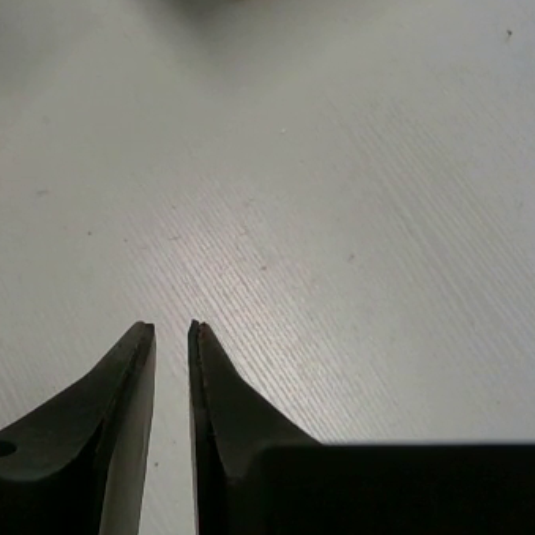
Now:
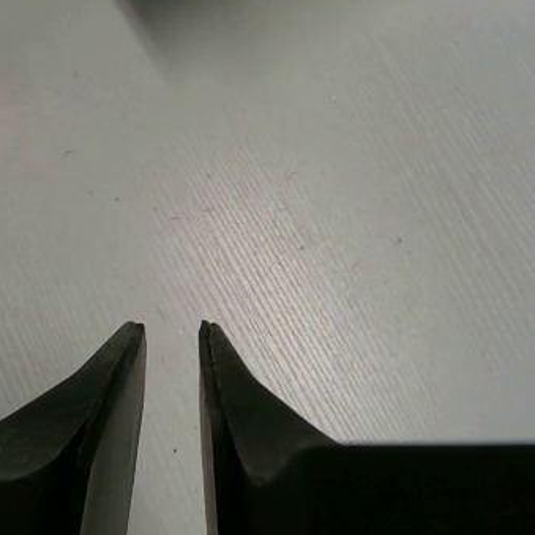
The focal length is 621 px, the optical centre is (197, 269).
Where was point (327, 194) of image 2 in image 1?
[283, 218]
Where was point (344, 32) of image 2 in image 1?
[290, 71]
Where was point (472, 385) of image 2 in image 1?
[428, 385]
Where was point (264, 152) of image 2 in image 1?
[223, 182]
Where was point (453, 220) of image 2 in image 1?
[400, 234]
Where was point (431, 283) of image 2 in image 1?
[384, 293]
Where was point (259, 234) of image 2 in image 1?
[223, 257]
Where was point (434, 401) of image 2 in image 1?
[394, 402]
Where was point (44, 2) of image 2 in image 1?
[14, 56]
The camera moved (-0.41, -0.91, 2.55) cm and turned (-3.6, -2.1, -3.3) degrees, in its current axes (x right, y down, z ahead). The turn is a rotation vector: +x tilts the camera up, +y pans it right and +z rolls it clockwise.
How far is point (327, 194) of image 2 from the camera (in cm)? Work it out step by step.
Same point in image 1: (283, 218)
Lens distortion: small
Corrected for the turn = (283, 218) rotated by (3.6, 2.1, 3.3) degrees = (311, 184)
Disparity in x = 311 - 327 = -16 px
Pixels from centre = 311 - 197 = 114 px
Depth = (focal length * move right - pixels from centre * move ahead) / disparity = (621 * (-0.41) - 114 * 2.55) / (-16) = (-254.61 - 290.7) / (-16) = -545.31 / (-16) = 34.1 cm
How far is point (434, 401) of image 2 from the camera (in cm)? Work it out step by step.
Same point in image 1: (394, 402)
Lens distortion: small
Corrected for the turn = (394, 402) rotated by (3.6, 2.1, 3.3) degrees = (410, 375)
Disparity in y = 375 - 401 = -26 px
Pixels from centre = 375 - 269 = 106 px
Depth = (focal length * move down - pixels from centre * move ahead) / disparity = (621 * (-0.91) - 106 * 2.55) / (-26) = (-565.11 - 270.3) / (-26) = -835.41 / (-26) = 32.1 cm
